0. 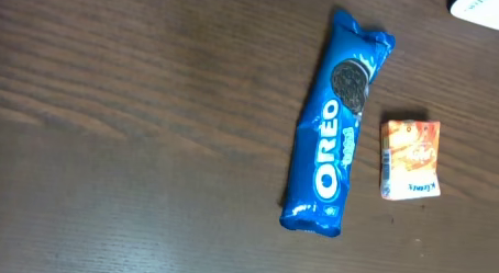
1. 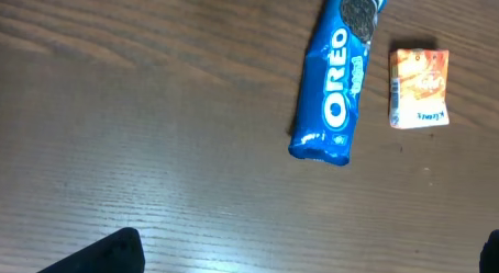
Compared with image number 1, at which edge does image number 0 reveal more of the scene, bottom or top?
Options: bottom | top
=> top
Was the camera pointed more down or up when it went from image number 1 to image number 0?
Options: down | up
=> up
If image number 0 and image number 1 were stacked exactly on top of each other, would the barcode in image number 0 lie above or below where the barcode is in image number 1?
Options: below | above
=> below
